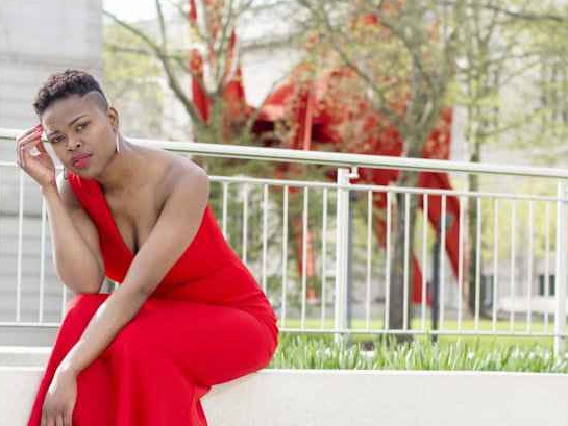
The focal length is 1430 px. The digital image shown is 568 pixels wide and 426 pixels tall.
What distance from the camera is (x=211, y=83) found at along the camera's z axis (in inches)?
1148

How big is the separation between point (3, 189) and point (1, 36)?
664cm

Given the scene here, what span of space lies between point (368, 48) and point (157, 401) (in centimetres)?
1901

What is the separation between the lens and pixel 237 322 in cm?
492

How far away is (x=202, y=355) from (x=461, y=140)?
1246 inches

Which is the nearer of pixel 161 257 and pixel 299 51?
pixel 161 257

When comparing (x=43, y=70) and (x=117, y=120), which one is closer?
(x=117, y=120)

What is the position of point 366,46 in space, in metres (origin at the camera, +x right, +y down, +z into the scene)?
(1.35, -2.73, 23.40)

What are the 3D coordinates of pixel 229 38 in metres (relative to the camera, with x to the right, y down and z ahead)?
(-1.07, -3.46, 28.30)

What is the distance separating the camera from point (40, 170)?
4.93 meters

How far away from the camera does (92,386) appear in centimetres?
453

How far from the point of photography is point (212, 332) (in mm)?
4813

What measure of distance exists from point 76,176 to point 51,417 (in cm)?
92

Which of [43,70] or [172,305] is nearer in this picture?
[172,305]

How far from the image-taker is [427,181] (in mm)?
23415

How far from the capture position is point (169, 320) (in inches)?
186

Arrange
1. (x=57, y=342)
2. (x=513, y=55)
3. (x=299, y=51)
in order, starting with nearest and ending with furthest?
1. (x=57, y=342)
2. (x=513, y=55)
3. (x=299, y=51)

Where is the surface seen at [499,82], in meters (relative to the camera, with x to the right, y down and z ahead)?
(4.07, -2.46, 27.02)

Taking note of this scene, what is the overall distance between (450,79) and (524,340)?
14.7 meters

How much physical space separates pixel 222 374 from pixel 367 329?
308 cm

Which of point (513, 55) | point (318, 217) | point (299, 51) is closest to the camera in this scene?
point (318, 217)

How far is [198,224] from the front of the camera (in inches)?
190

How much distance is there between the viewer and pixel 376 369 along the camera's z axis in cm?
636
